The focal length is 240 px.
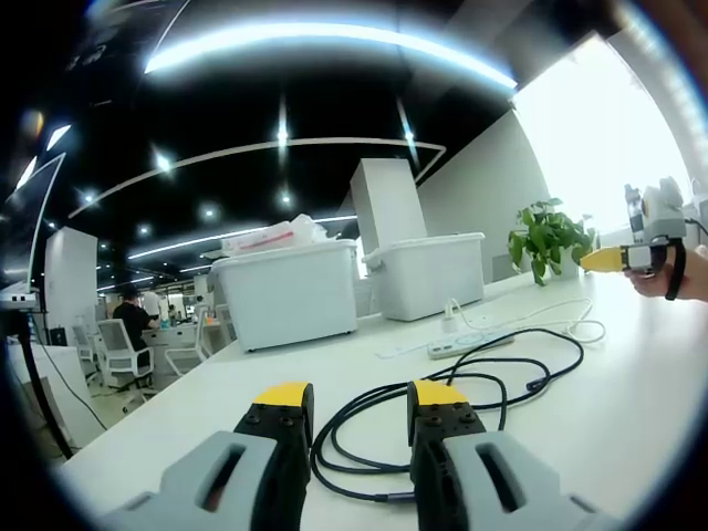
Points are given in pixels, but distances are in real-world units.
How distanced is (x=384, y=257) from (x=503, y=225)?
2.657 meters

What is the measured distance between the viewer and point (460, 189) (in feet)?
10.931

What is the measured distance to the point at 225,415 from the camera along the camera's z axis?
225mm

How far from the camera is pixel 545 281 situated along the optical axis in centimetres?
75.9

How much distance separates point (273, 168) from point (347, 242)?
130.76 inches

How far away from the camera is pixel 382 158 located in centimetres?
323.4

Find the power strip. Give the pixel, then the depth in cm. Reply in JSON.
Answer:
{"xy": [470, 347], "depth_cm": 32.7}

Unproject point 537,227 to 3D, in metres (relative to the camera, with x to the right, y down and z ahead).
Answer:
(0.655, -0.160, 0.682)

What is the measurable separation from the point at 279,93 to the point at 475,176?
2.837m

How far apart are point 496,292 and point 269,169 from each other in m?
3.594

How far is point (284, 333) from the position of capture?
63.0cm

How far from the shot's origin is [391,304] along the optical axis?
772 mm

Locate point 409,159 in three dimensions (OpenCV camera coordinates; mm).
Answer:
(832, -1906, 3662)

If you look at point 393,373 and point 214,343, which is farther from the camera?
point 214,343

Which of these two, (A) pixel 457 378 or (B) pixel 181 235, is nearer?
(A) pixel 457 378

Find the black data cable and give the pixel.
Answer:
(487, 376)

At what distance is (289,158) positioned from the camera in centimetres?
316.6

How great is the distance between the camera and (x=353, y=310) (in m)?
0.693

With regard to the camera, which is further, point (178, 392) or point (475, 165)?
point (475, 165)
